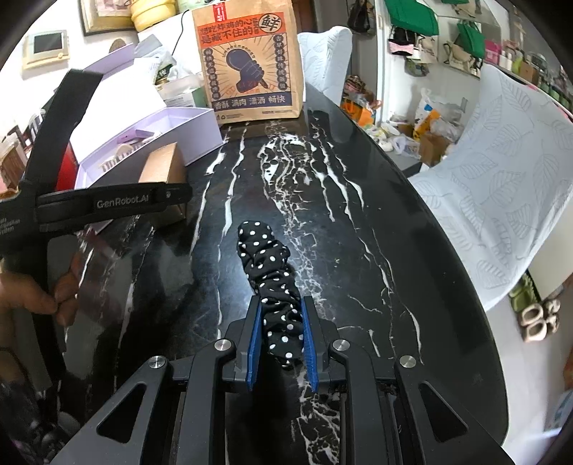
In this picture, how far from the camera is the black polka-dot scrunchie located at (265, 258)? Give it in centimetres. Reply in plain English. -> The distance between the lens and the black polka-dot scrunchie located at (265, 258) is 12.9 cm.
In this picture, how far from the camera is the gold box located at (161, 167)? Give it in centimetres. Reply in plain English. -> The distance between the lens and the gold box located at (161, 167) is 18.4 cm.
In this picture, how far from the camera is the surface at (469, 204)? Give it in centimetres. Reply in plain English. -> The distance between the lens and the surface at (469, 204) is 45.8 cm.
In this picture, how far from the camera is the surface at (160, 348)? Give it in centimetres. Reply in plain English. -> The distance between the lens and the surface at (160, 348) is 12.1 cm.
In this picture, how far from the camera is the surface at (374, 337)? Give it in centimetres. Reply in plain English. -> The distance between the lens and the surface at (374, 337) is 11.3 cm.
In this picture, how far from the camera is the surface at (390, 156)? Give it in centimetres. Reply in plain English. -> The distance between the lens and the surface at (390, 156) is 150.8 cm.
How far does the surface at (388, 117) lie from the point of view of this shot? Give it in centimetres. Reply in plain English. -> The camera is separated from the surface at (388, 117) by 163.8 cm.
